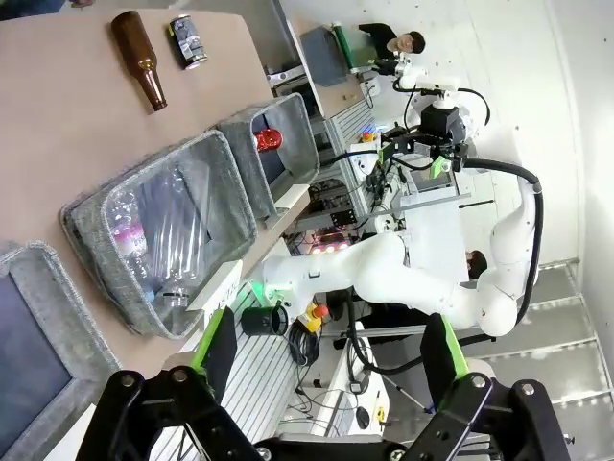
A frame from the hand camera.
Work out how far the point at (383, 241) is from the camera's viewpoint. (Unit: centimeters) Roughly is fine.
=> ~89 centimeters
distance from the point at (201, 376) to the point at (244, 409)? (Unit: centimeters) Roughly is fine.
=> ~85 centimeters
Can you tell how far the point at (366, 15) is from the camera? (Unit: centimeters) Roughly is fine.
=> ~258 centimeters
